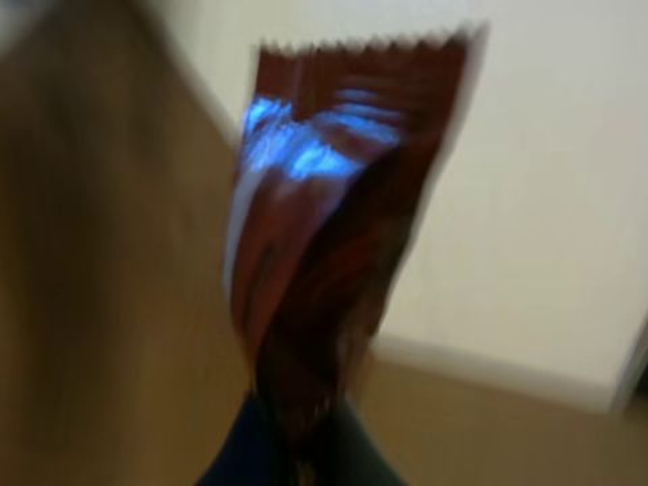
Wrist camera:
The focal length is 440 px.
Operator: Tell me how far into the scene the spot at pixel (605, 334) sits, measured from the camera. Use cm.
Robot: 47.0 centimeters.
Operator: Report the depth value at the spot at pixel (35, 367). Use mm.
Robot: 273 millimeters.
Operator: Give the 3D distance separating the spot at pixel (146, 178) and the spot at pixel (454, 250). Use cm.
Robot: 28.4 centimeters.
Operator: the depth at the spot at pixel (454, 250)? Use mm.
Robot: 427 millimeters.
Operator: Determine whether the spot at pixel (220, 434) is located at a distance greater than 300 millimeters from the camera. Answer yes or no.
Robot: Yes.
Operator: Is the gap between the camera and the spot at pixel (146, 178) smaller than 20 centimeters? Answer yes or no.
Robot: No.
